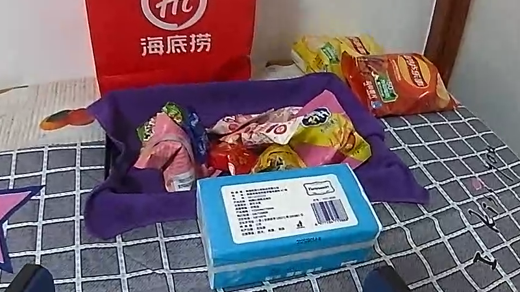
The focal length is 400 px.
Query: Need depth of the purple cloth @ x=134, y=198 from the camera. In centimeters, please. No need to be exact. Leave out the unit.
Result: 38
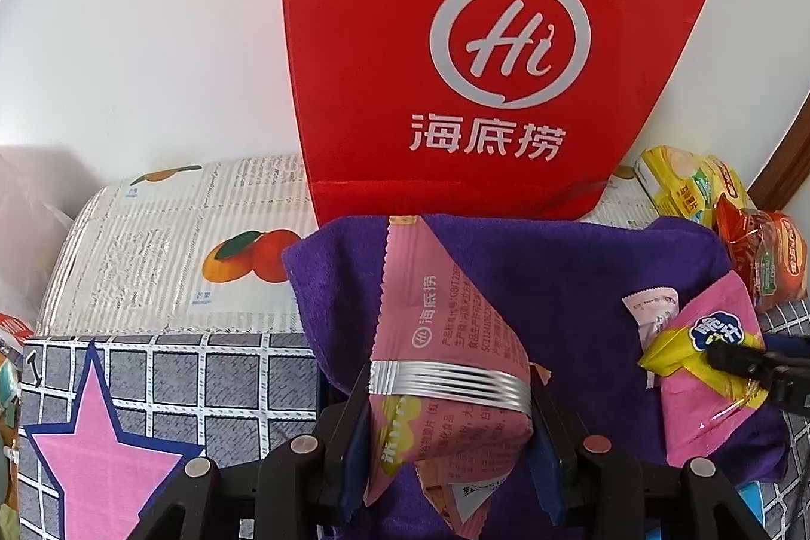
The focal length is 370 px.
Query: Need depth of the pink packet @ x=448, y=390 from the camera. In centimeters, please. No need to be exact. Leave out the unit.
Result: 8
